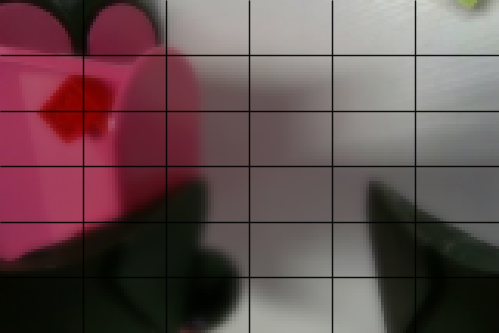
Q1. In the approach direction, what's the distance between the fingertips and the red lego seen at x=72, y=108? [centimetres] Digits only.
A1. 0.8

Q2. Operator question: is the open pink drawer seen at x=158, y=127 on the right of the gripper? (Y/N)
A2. N

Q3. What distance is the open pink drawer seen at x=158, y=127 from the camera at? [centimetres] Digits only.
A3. 11.6

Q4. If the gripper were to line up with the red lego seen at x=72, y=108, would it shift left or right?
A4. left

